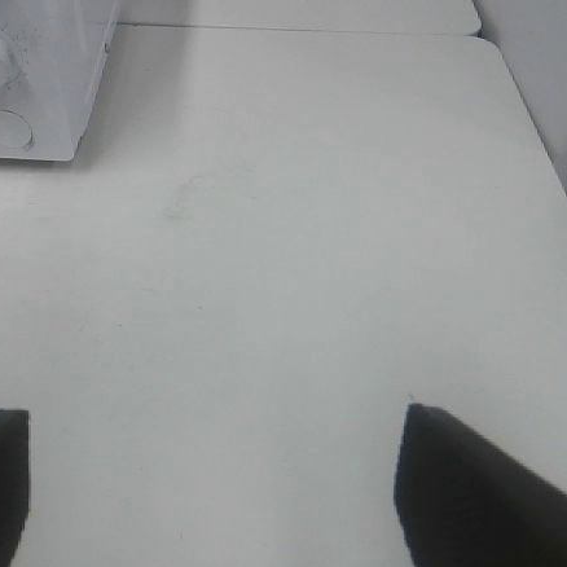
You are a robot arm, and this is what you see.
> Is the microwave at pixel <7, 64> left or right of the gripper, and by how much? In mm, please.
132 mm left
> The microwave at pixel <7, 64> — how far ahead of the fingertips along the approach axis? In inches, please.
14.3 in
